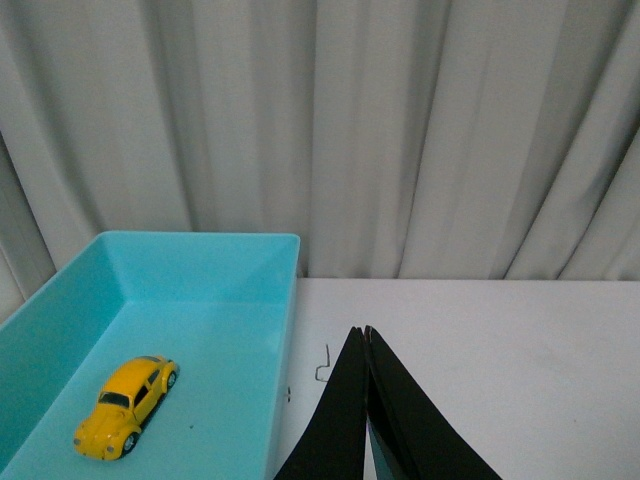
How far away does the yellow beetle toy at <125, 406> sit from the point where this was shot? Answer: About 0.341 m.
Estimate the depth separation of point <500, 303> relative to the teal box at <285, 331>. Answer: About 0.191 m.
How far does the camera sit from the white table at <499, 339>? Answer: About 0.476 m.
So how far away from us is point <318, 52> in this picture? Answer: About 0.404 m.
